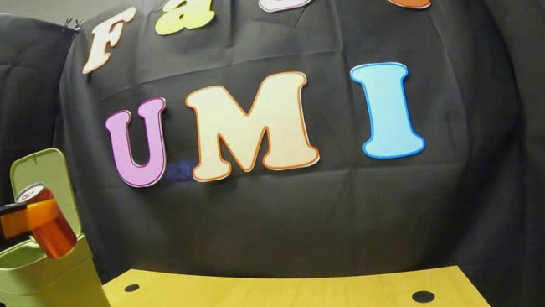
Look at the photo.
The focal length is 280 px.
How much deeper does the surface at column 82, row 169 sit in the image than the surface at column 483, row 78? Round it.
Relative to the surface at column 483, row 78, the surface at column 82, row 169 is further back by 0.31 m.
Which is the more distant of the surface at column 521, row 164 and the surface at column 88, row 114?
Of the surface at column 521, row 164 and the surface at column 88, row 114, the camera is farther from the surface at column 88, row 114.
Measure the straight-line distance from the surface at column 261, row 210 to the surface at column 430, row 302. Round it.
Measured point to point, the surface at column 261, row 210 and the surface at column 430, row 302 are 0.52 m apart.
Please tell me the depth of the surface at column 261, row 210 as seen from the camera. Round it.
The picture puts the surface at column 261, row 210 at a depth of 0.76 m.
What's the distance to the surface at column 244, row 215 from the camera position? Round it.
The range from the camera to the surface at column 244, row 215 is 0.77 m.
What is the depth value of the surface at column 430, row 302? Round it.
Looking through the camera, the surface at column 430, row 302 is about 0.45 m away.
